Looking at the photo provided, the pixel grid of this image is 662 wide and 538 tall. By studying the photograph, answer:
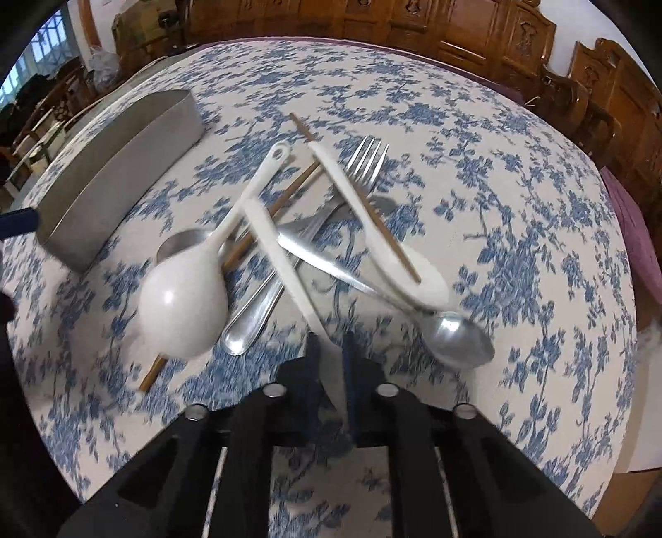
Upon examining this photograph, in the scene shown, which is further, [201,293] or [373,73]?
[373,73]

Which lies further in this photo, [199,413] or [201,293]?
[201,293]

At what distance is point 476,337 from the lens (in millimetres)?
112

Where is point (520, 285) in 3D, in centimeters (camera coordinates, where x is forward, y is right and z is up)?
(14.7, 13.8, -0.5)

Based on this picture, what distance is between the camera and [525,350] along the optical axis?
5.01 inches

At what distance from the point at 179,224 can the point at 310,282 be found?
0.114m

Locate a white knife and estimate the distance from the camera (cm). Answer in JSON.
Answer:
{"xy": [286, 265], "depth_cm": 14.8}

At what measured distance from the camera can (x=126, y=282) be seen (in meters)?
0.146

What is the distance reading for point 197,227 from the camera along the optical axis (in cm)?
16.5

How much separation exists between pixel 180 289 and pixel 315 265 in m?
0.078

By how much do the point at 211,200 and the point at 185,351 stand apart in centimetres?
11.4

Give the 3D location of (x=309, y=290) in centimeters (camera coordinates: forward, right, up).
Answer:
(14.5, -1.1, -0.6)

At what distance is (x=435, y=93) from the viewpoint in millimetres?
272

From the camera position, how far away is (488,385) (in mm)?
120

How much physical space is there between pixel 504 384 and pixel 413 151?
0.200 metres

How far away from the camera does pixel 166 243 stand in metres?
0.159

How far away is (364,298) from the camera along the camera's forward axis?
0.143m

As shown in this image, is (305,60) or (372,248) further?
(305,60)
